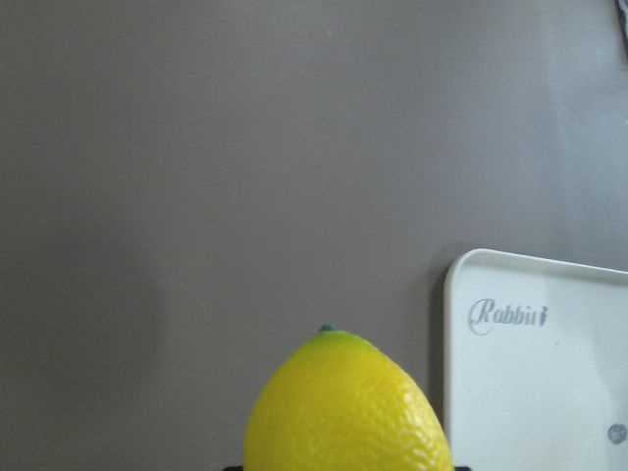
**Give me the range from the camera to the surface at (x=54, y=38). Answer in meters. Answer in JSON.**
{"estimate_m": 0.245}

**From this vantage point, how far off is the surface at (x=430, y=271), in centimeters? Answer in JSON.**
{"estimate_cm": 33.7}

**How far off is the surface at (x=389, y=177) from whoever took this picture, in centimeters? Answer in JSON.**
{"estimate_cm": 33.6}

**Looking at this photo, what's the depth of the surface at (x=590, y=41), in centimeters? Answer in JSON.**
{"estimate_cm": 50.1}

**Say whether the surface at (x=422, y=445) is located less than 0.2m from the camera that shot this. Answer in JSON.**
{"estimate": true}

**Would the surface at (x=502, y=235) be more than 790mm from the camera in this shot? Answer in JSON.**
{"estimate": false}

